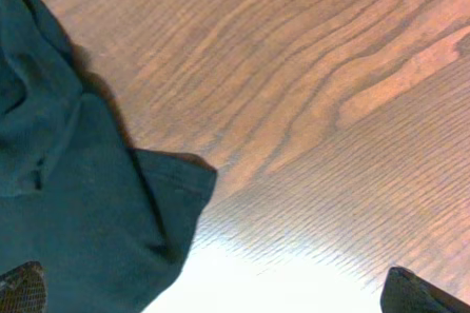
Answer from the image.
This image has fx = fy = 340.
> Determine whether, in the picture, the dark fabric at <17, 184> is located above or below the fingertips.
above
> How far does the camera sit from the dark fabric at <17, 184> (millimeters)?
273
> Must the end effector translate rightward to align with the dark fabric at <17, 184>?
nope
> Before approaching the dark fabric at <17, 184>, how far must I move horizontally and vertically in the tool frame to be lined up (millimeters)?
left: 159, down: 55
